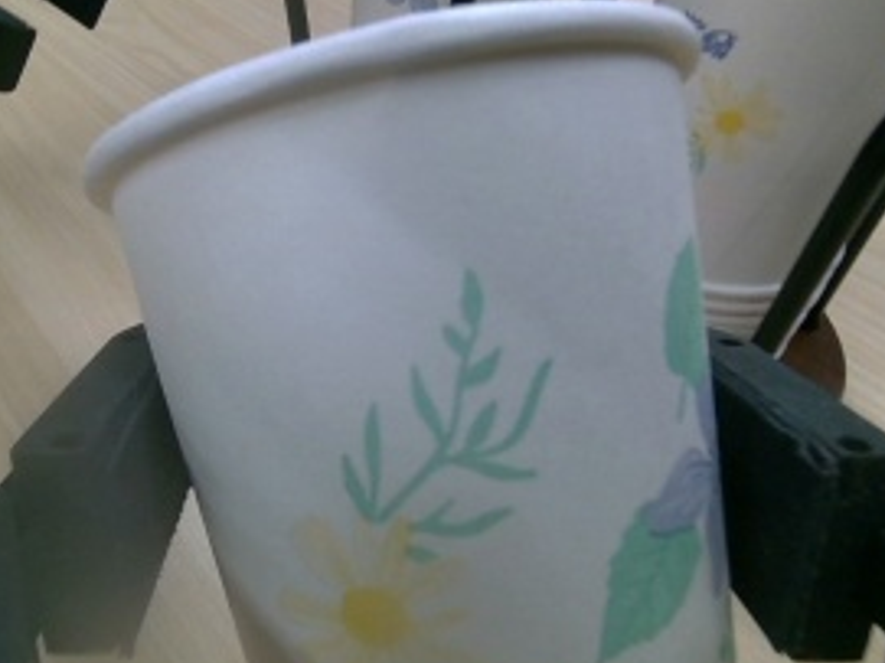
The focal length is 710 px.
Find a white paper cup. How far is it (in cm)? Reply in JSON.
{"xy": [435, 370], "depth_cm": 5.8}
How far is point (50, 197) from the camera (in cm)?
31.7
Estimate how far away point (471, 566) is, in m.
0.061
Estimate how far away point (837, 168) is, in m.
0.158
